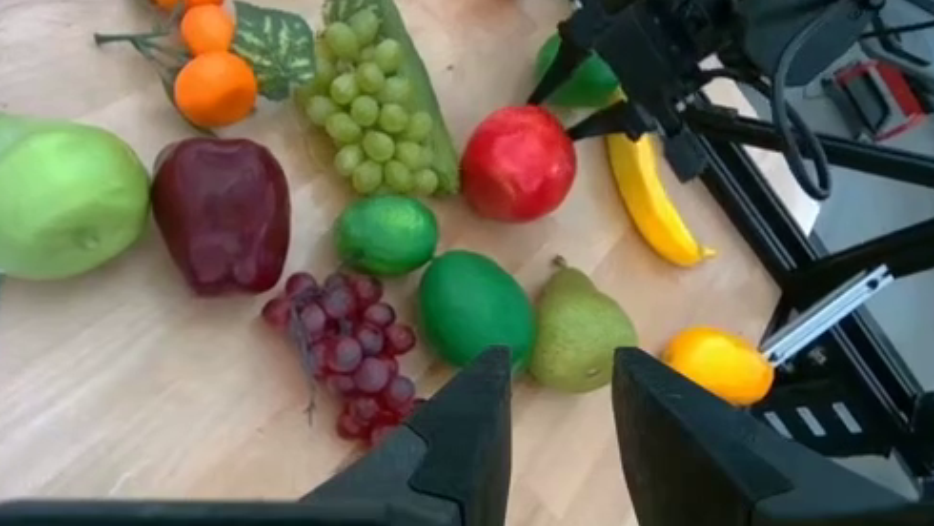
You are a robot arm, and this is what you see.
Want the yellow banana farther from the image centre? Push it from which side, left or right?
left
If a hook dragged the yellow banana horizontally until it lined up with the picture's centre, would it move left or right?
left
